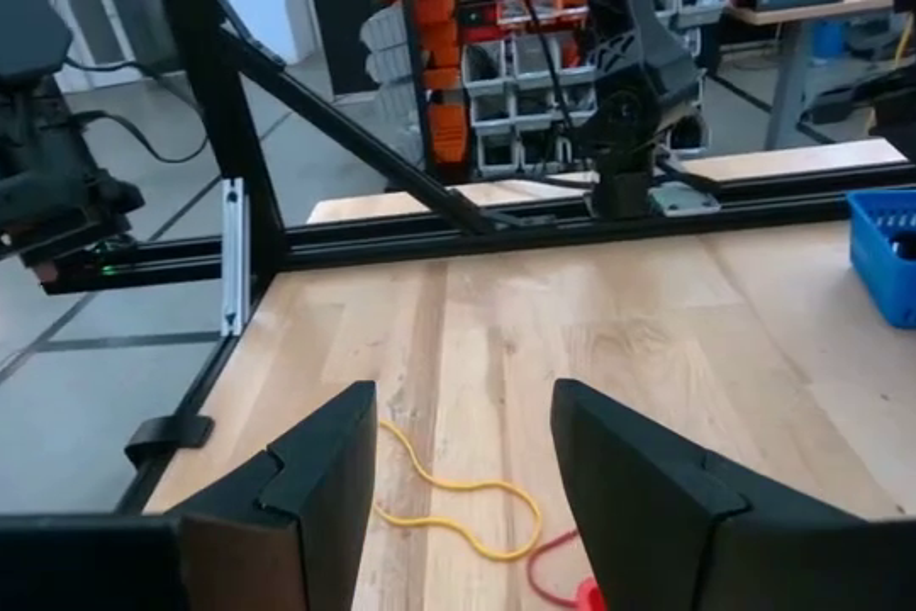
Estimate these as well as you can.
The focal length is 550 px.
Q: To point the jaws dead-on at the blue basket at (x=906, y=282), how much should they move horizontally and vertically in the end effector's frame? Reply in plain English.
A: It's 31 cm to the right and 5 cm down.
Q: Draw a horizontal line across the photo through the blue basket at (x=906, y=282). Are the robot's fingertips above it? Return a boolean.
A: False.
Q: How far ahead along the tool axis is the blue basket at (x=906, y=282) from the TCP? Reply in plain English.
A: Close to 24 cm.
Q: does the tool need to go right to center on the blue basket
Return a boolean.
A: True
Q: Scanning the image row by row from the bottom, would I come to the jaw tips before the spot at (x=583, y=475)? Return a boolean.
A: False.
